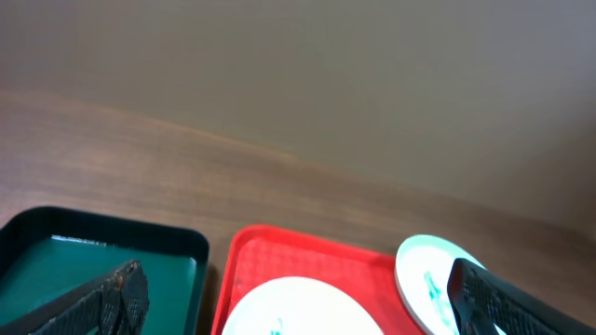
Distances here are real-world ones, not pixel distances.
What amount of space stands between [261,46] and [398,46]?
0.25 meters

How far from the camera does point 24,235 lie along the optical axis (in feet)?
0.97

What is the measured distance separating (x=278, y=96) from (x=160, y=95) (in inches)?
8.63

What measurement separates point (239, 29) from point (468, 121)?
0.50m

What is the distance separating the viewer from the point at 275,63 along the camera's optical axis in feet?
1.78

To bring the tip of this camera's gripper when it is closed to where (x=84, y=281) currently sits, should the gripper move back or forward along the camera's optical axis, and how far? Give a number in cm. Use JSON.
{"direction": "forward", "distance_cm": 19.6}

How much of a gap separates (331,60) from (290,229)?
31.1 centimetres

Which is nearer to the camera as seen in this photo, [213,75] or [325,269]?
[325,269]

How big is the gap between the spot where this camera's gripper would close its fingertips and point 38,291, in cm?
30.4

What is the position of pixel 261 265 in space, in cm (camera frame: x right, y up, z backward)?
(-4.7, -12.2, -37.8)

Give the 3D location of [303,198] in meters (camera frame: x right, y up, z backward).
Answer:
(0.007, -0.054, -0.529)

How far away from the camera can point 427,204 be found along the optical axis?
0.67 metres

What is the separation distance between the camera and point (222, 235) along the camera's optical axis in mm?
400

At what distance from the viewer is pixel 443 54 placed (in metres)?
0.56

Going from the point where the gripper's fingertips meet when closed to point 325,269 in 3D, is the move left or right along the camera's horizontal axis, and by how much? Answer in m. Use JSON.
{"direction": "right", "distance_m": 0.037}

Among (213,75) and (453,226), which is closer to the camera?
(213,75)

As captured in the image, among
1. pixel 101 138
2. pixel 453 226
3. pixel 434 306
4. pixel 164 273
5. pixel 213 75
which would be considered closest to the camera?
pixel 164 273

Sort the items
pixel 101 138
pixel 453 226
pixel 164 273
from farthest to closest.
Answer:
pixel 453 226 → pixel 101 138 → pixel 164 273

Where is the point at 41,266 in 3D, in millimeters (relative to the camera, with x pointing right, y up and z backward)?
(-250, -96, -290)

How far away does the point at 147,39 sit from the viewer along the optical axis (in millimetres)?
506

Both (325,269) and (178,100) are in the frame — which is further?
(178,100)

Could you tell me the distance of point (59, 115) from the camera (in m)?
0.49

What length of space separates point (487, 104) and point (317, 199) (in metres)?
0.41

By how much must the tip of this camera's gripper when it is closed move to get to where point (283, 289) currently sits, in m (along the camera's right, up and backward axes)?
(-0.016, -0.104, -0.244)

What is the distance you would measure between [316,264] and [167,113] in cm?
40.0

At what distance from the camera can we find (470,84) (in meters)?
0.59

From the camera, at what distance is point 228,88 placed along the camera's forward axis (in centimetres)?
56.2
